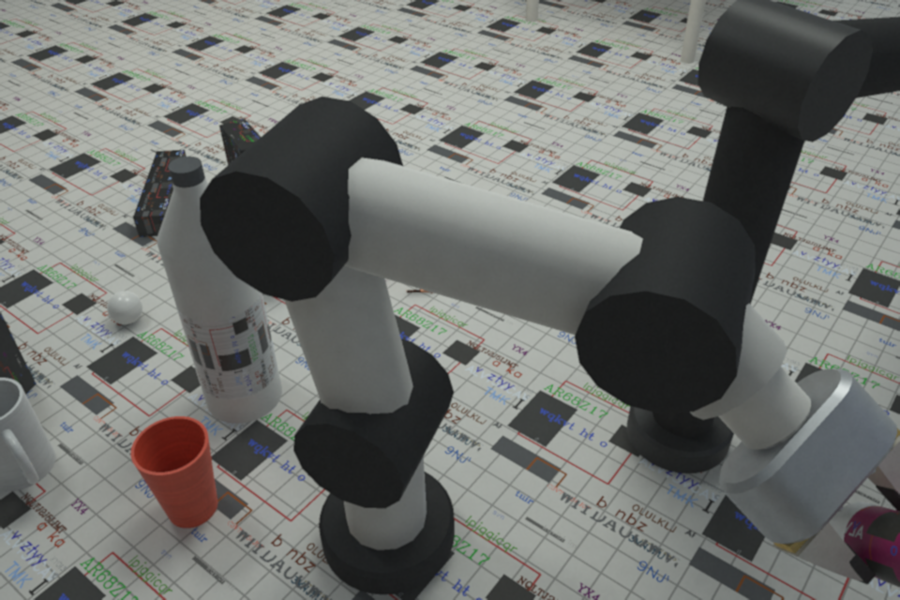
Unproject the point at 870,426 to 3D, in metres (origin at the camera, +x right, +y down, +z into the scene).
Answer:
(0.273, 0.082, 0.519)

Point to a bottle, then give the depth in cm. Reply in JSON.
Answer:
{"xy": [872, 537], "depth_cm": 53.1}

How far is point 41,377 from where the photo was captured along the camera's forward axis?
3.175 feet

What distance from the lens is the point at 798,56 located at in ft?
1.87

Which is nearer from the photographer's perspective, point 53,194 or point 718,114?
point 53,194

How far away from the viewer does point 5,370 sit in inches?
35.72

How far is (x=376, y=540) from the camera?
2.403 ft

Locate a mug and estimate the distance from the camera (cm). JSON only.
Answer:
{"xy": [22, 441], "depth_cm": 81.2}

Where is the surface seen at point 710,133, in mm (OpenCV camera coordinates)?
(458, -293, 1407)

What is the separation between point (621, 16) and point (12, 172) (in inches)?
51.23

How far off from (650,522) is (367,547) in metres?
0.28

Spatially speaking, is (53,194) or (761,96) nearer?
(761,96)

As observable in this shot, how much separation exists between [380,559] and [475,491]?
139 millimetres

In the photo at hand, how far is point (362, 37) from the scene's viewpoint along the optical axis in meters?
1.75

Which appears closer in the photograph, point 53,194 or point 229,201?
point 229,201

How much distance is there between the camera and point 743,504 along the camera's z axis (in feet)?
1.72

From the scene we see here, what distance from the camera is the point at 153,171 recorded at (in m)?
1.26

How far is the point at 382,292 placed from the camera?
23.17 inches

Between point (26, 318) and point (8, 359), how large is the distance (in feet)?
0.52
